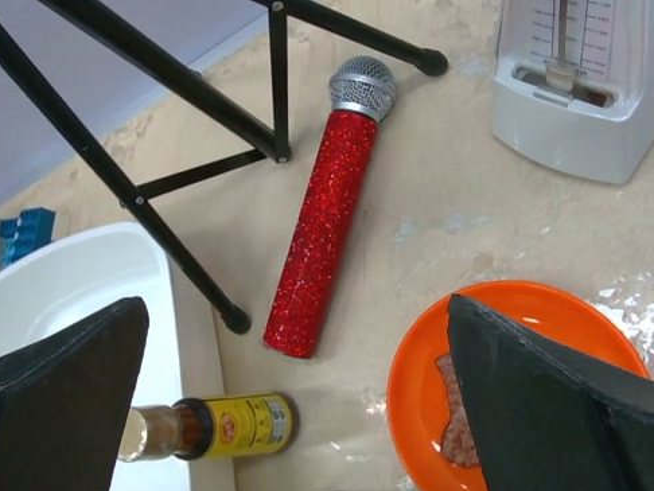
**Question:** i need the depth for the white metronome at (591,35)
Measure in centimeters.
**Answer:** Approximately 26.0 centimeters.

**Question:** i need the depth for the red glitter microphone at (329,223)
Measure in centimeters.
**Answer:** Approximately 38.4 centimeters.

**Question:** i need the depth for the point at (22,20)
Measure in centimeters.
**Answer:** Approximately 46.6 centimeters.

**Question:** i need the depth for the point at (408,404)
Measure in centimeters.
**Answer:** Approximately 35.2 centimeters.

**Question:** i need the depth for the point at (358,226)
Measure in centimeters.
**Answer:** Approximately 41.1 centimeters.

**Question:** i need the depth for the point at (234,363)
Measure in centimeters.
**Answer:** Approximately 43.1 centimeters.

